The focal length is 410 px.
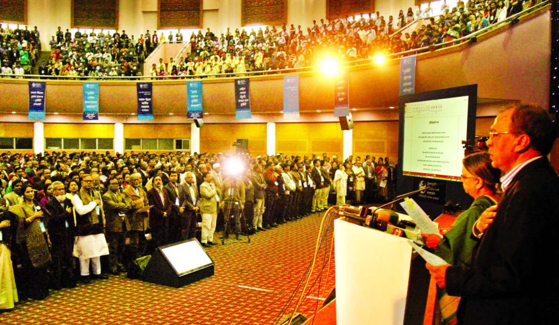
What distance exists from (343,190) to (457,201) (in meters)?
9.26

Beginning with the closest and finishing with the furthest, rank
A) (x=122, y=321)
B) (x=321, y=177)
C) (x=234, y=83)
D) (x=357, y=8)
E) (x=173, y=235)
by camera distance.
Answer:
(x=122, y=321) → (x=173, y=235) → (x=321, y=177) → (x=234, y=83) → (x=357, y=8)

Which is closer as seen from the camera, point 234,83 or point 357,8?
point 234,83

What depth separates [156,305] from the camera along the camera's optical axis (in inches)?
216

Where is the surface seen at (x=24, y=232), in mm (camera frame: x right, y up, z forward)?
(-3382, -924, 5461)

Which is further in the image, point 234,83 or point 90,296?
point 234,83

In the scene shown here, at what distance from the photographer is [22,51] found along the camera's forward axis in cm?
2147

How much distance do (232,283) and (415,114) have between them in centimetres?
369

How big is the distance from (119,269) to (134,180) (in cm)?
153

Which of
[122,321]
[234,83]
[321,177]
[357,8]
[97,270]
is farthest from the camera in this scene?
[357,8]

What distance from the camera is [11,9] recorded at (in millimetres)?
25703

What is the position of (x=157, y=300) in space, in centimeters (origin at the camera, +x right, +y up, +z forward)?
(-167, -190, 566)

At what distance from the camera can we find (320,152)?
2180 cm

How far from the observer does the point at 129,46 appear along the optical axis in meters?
23.1

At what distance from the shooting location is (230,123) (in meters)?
21.5

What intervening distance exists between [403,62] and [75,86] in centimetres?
1498

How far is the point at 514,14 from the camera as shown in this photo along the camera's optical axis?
28.4 feet

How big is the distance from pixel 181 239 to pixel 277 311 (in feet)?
11.0

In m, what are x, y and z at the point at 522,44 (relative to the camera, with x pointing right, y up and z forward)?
(4.96, 2.41, 8.41)

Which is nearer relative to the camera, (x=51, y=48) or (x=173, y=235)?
(x=173, y=235)

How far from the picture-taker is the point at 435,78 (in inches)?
484

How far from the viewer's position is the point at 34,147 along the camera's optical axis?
2202 cm

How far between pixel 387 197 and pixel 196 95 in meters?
8.83
